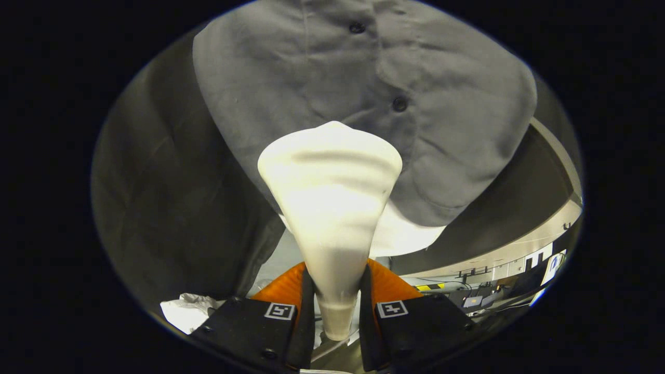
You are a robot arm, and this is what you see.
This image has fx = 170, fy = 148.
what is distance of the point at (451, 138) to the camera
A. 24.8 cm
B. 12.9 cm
B. 12.9 cm
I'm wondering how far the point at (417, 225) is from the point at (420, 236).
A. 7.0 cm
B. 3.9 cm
B. 3.9 cm
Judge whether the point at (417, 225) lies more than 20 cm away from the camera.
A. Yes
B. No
A. Yes
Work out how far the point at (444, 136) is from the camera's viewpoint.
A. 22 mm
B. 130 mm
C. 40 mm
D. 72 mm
B. 130 mm
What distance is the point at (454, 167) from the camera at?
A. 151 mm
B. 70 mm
A. 151 mm
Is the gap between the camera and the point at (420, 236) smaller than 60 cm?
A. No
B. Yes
B. Yes
